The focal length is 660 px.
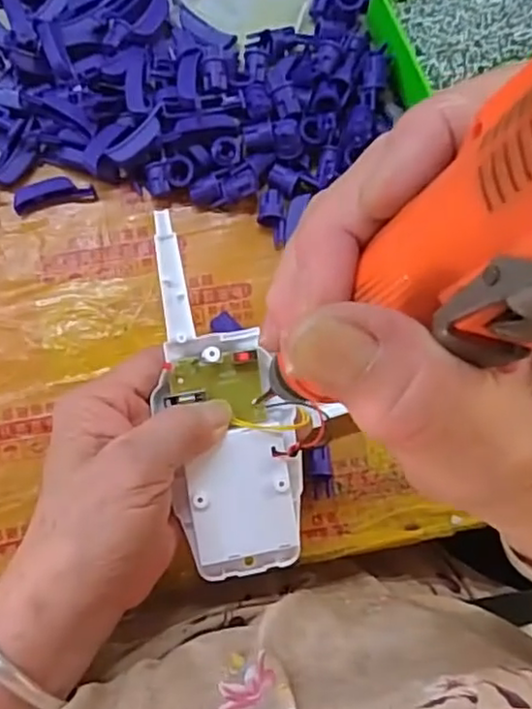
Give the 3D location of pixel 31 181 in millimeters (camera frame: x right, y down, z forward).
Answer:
(-129, -94, 361)

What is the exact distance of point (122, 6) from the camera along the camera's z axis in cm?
36.5

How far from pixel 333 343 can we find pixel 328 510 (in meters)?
0.231

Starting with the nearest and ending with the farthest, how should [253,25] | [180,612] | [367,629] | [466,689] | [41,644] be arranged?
[466,689], [41,644], [367,629], [180,612], [253,25]

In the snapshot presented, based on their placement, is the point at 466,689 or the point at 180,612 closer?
the point at 466,689

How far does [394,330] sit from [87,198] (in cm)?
26.9

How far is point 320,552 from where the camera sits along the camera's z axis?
1.080 feet

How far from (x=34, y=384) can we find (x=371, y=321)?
255mm

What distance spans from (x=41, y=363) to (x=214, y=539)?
0.132 meters

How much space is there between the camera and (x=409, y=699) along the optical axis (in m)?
0.221

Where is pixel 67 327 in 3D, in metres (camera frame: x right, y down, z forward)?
(-0.105, -0.014, 0.344)

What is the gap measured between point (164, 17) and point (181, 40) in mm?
22

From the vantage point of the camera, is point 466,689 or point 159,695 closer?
point 466,689

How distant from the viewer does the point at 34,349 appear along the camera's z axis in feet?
1.116

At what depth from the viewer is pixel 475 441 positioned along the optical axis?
140 millimetres

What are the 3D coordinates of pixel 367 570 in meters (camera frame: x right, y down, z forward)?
(0.054, 0.116, 0.354)

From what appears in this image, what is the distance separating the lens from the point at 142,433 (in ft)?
0.868

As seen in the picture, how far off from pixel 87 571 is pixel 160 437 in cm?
5.8

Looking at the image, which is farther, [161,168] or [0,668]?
[161,168]

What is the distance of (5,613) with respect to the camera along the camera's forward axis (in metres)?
0.248

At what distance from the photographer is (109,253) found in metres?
0.354

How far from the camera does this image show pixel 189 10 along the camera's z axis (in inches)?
14.79

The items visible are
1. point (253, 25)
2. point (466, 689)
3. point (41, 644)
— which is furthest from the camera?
point (253, 25)
